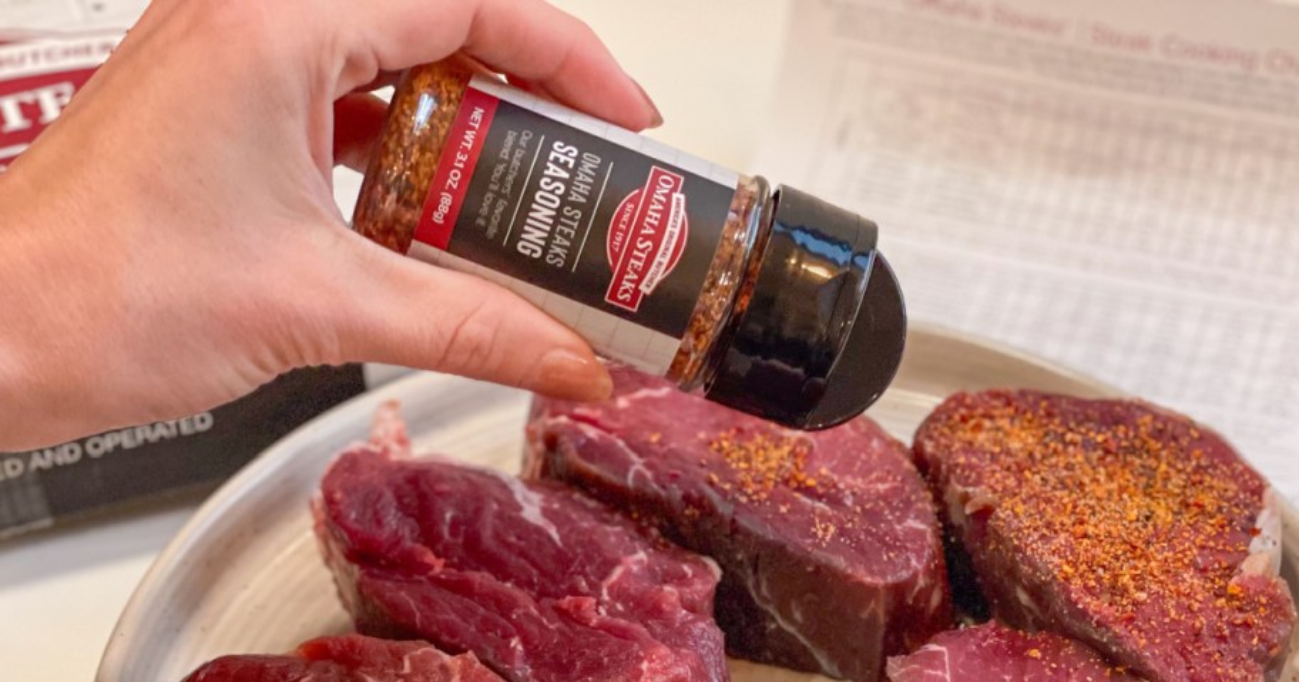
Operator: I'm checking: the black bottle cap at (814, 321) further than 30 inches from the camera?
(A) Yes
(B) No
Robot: (B) No
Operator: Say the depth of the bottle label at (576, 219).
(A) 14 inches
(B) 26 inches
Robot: (A) 14 inches
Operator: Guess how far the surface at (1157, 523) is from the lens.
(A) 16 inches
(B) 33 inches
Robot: (A) 16 inches
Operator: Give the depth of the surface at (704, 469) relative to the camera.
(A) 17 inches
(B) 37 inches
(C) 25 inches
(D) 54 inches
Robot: (A) 17 inches
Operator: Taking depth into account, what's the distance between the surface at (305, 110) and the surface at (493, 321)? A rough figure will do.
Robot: 2 inches.
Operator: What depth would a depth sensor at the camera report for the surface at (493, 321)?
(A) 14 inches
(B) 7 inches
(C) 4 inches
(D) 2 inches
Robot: (A) 14 inches
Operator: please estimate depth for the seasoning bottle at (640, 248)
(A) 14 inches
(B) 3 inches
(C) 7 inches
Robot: (A) 14 inches
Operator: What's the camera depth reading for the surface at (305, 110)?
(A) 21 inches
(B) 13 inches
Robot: (B) 13 inches
